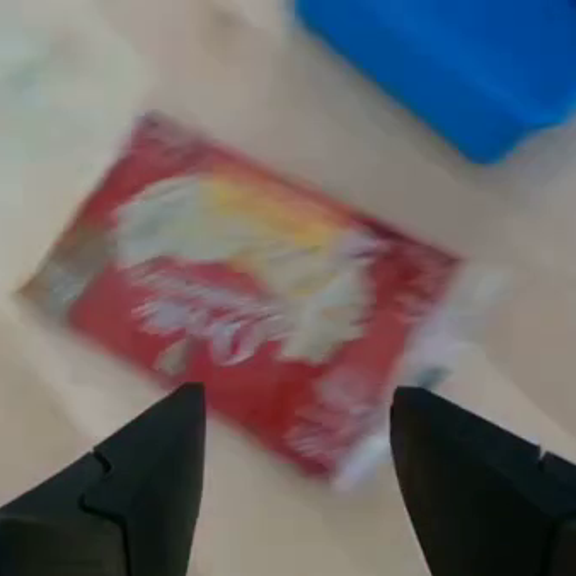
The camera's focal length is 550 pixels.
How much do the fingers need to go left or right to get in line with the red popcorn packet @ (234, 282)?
Estimate: 0.014 m to the left.

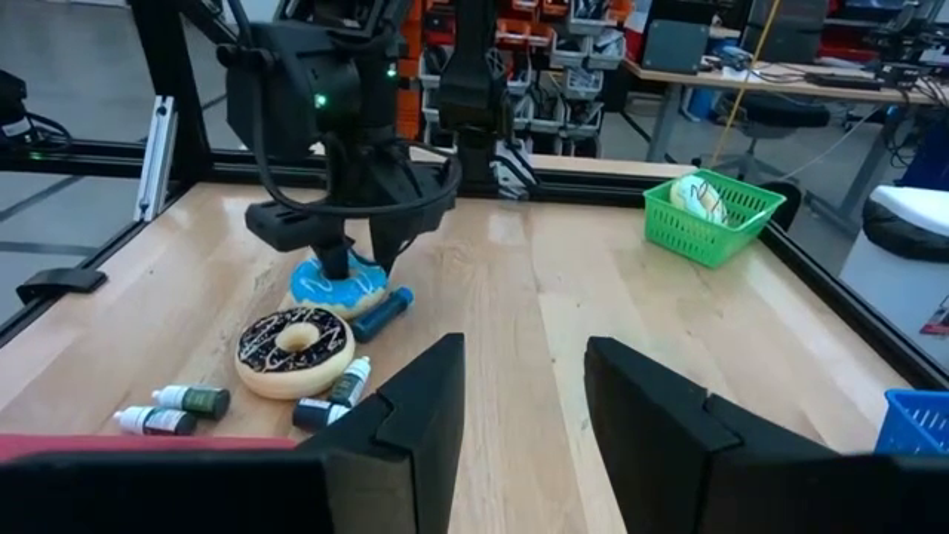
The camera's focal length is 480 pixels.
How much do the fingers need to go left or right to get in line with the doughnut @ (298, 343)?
Estimate: 0.140 m to the left.

